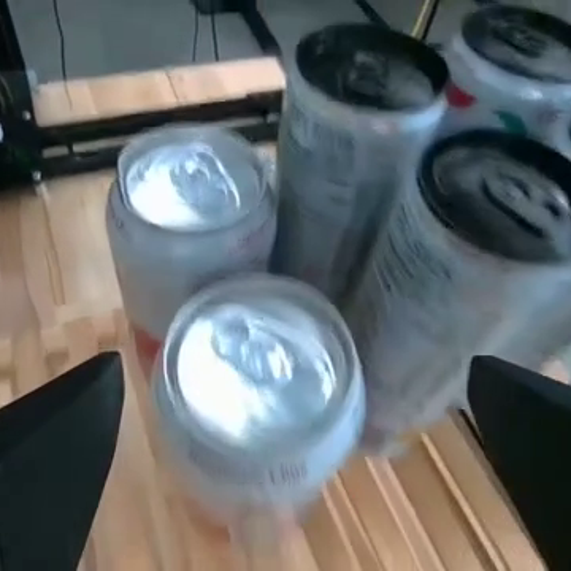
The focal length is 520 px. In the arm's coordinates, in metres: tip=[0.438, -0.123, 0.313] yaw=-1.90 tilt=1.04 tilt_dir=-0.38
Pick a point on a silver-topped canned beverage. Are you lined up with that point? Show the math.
Silver-topped canned beverage: at (192, 200)
Spot straight below the gripper: (292, 429)
Offset right in the image ≈ -0.033 m
Offset up in the image ≈ 0.080 m
Image right, in the arm's axes = (cos(yaw), sin(yaw)) = (cos(-1.90), sin(-1.90)) = (-0.323, -0.946)
Image up, in the arm's axes = (-sin(yaw), cos(yaw)) = (0.946, -0.323)
Move = offset right * image right + offset up * image up = -0.033 * (-0.323, -0.946) + 0.080 * (0.946, -0.323) = (0.086, 0.005) m
Target = tip + move = (0.438, -0.123) + (0.086, 0.005) = (0.524, -0.118) m
Length of the move = sqrt(0.086^2 + 0.005^2) = 0.086 m
Lined up (within 0.02 m)? 0.086 >= 0.02, so no
